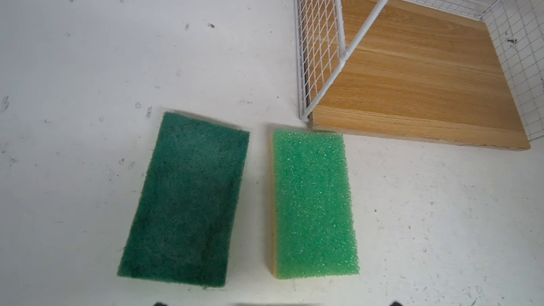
Supposing the image were spun a quarter turn twice, would the dark green sponge at [178, 243] lie to the left or right of the shelved green sponge at [315, 237]?
right
In the camera's view, should the gripper head left or right to get from the dark green sponge at [178, 243] to the shelved green sponge at [315, 237]?
right
